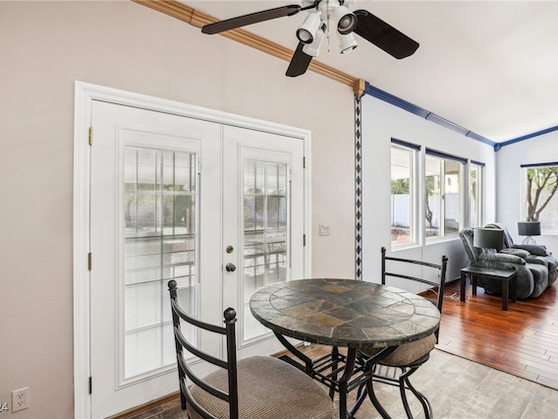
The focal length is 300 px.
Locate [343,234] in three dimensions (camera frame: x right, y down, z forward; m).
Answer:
(0.68, 0.27, 3.29)

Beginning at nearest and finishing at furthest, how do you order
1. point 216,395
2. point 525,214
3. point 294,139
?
point 216,395 → point 294,139 → point 525,214

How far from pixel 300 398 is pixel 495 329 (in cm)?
317

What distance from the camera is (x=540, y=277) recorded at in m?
4.47

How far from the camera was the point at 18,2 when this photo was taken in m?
1.56

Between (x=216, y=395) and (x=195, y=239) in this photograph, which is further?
(x=195, y=239)

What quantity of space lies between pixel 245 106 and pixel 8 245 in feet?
5.93

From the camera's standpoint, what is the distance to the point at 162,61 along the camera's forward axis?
206cm

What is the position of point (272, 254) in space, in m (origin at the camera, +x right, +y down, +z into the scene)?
(-0.06, 0.39, 2.68)

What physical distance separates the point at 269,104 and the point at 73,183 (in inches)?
64.9

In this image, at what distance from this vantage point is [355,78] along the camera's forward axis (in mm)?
3358

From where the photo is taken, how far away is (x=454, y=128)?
5328 millimetres

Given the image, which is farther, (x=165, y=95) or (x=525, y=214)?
(x=525, y=214)

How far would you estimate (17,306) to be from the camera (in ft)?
5.12

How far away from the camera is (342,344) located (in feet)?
3.86

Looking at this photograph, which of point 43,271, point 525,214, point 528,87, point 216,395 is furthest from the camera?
point 525,214

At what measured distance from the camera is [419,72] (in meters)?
3.41

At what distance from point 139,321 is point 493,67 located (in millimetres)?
4330

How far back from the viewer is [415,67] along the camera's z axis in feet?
10.8

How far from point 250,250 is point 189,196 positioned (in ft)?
2.26

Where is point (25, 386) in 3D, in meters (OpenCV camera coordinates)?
(-1.36, 0.95, 1.58)

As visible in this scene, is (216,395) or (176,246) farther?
(176,246)

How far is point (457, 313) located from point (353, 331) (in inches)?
135
